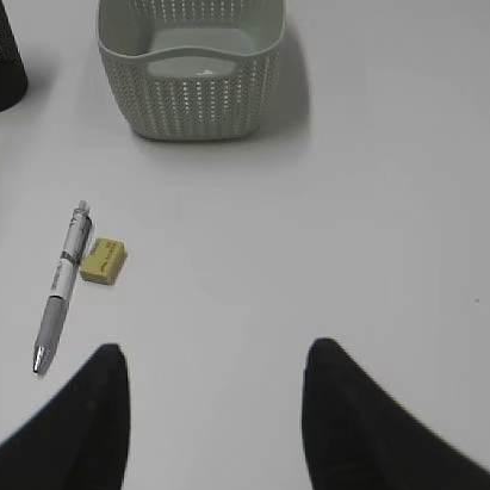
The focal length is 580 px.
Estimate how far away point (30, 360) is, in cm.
37.3
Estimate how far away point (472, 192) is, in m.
0.455
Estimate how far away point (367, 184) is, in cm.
46.4
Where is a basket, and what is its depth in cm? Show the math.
Position in the image: (180, 82)
Opposite edges: (105, 70), (278, 70)
Apparent size = 278 - 105 = 173 px
True size ≈ 13.2 cm
Depth = focal length × true size / apparent size = 580 × 13.2 / 173 = 44.3 cm
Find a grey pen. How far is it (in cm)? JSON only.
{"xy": [80, 227], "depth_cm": 42.9}
